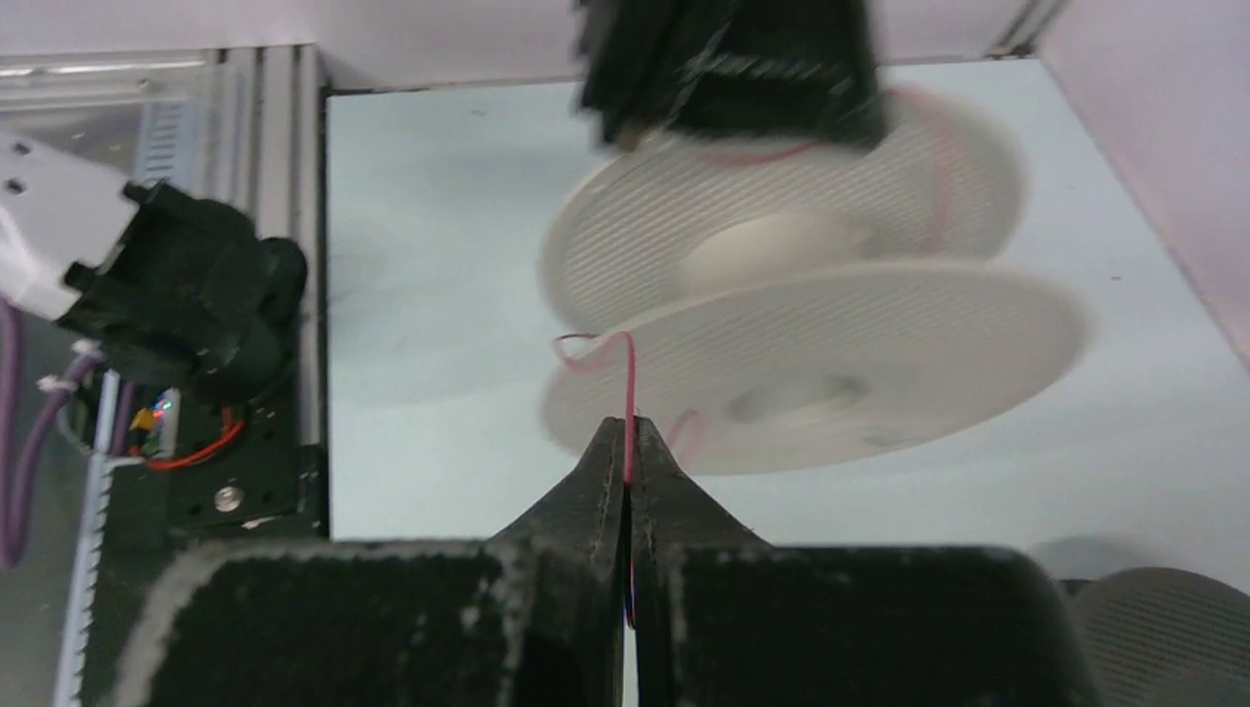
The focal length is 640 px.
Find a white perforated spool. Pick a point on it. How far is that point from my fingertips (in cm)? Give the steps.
Where the fingertips would meet: pixel (628, 429), depth ≈ 14.9 cm
White perforated spool: pixel (835, 364), depth ≈ 20.5 cm
Forward = object depth − fingertip depth = 20.5 − 14.9 = 5.6 cm
Right of the fingertips ≈ 6.7 cm
Down from the fingertips ≈ -1.4 cm
Distance = √(forward² + right² + down²) = √(5.6² + 6.7² + (-1.4)²) = 8.8 cm
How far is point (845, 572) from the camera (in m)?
0.033
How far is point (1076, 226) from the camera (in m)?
0.562
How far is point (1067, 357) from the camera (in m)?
0.208
